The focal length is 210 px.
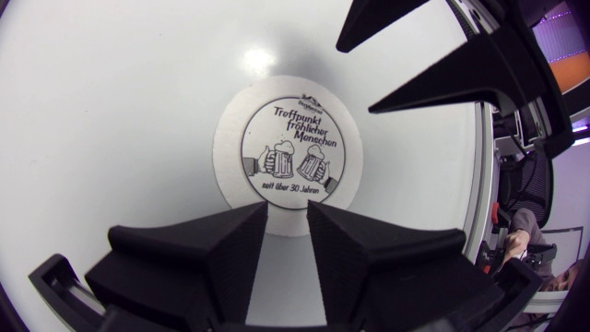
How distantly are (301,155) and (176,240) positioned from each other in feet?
0.31

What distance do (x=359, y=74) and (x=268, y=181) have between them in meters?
0.11

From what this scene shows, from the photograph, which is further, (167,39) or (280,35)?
(280,35)

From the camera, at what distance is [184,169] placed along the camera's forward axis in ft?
0.34

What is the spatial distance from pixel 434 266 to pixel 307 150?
0.337ft

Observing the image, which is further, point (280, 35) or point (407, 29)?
point (407, 29)

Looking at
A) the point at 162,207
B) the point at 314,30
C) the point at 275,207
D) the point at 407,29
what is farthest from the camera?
the point at 407,29

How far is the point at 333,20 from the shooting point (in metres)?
0.16

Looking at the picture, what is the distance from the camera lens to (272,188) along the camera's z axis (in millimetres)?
121

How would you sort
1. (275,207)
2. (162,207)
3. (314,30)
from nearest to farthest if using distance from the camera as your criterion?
(162,207), (275,207), (314,30)

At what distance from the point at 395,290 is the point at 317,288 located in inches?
4.42

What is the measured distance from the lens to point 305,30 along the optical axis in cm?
14.5

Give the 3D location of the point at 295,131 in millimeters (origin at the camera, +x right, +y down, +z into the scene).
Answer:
(6, -12, 130)

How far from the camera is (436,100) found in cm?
7.3

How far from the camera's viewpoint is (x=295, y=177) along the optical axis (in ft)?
0.42

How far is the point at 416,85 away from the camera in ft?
0.25

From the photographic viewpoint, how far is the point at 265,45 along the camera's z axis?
0.13 meters

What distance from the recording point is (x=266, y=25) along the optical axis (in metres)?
0.13

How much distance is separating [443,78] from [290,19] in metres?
0.12

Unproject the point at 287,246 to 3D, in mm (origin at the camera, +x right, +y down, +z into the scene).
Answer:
(1, 59, 119)

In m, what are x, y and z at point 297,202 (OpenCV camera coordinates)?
(0.007, 0.032, 0.125)

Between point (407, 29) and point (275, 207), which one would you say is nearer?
point (275, 207)

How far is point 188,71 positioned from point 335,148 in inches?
4.21
